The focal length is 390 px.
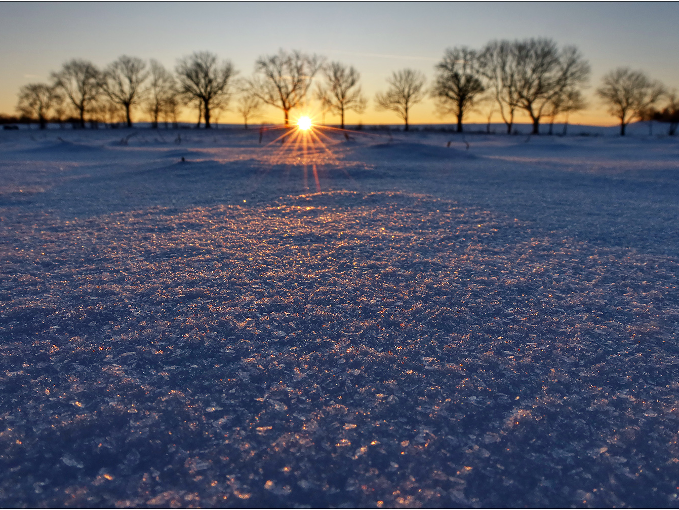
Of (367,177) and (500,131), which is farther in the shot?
(500,131)

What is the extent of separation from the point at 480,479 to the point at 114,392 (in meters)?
0.96

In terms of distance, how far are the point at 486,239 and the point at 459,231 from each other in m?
0.21

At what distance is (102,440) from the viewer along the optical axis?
3.01 ft

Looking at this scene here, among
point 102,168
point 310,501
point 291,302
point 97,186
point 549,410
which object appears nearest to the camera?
point 310,501

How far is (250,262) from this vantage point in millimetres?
2067

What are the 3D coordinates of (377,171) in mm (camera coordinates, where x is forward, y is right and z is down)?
(5589, 538, -1184)

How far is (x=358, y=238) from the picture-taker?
2506 millimetres

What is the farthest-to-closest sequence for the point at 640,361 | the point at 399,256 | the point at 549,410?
the point at 399,256 → the point at 640,361 → the point at 549,410

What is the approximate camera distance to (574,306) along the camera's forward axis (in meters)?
1.61

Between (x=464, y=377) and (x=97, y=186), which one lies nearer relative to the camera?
(x=464, y=377)

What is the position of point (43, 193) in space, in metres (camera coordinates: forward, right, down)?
(4.05, -3.10, -0.64)

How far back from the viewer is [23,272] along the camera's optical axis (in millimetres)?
1890

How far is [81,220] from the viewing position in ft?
9.59

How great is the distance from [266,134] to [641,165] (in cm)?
1849

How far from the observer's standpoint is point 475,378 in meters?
1.16

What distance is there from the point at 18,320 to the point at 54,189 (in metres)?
3.65

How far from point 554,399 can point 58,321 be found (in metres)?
1.67

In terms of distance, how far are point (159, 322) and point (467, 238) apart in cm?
186

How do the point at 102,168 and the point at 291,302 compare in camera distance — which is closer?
the point at 291,302

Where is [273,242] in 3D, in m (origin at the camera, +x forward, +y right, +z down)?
(2.42, -0.41, -0.08)

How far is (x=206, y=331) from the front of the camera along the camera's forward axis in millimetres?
1383

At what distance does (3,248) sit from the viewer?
2266 mm
